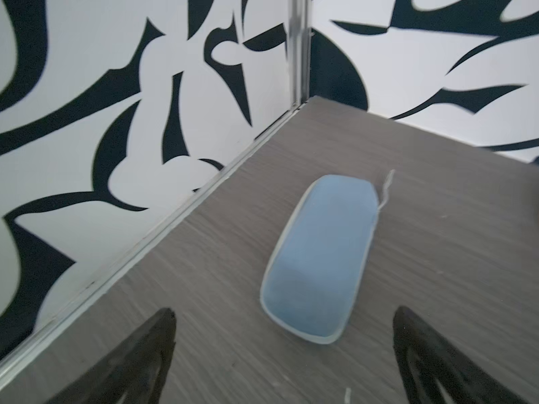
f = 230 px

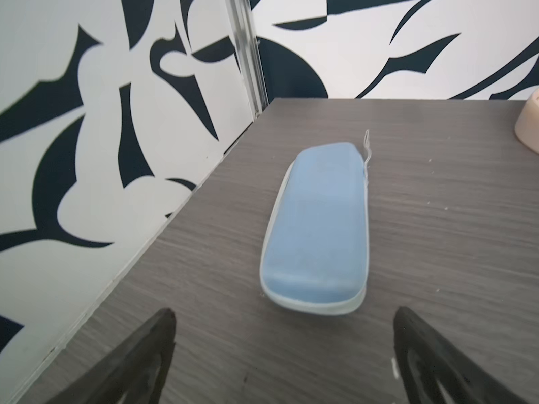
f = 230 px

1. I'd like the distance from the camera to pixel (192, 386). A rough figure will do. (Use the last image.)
154 mm.
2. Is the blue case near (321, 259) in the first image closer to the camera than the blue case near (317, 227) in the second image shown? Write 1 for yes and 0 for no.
0
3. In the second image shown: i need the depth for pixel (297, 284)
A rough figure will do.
147 mm.
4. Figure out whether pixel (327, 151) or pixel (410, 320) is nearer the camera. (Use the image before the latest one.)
Pixel (410, 320).
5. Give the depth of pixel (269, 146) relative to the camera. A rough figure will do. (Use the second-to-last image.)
380 mm.
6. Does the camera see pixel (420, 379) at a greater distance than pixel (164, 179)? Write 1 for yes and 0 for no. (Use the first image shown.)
0
